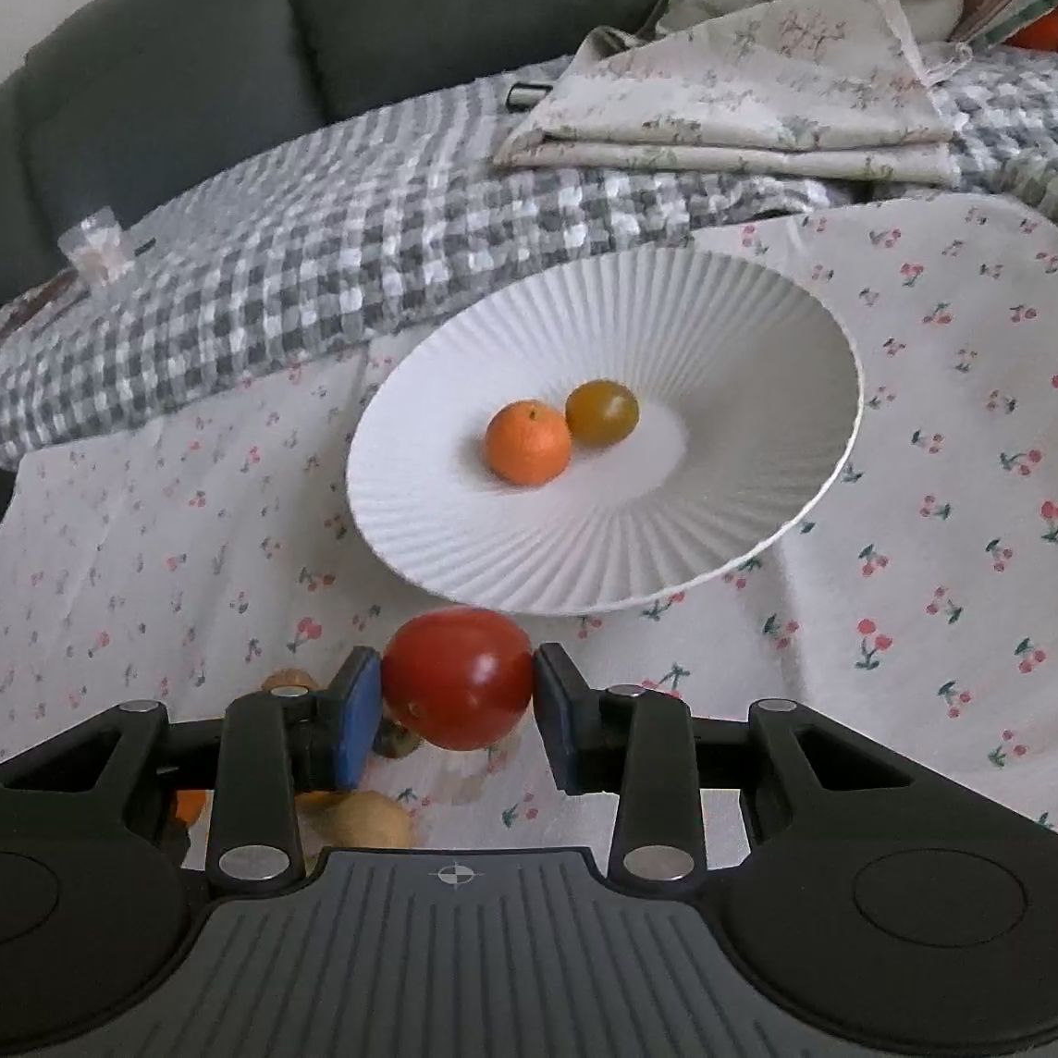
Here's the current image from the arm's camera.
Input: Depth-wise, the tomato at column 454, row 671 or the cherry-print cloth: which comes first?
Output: The tomato
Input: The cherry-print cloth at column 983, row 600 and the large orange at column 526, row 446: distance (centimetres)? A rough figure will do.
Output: Approximately 19 cm
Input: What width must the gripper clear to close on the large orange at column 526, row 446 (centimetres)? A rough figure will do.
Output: Approximately 4 cm
